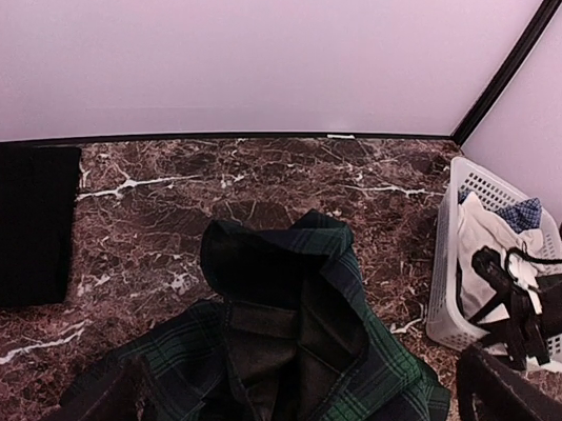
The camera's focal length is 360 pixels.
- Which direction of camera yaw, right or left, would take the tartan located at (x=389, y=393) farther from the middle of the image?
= left
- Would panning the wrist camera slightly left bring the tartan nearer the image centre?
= no
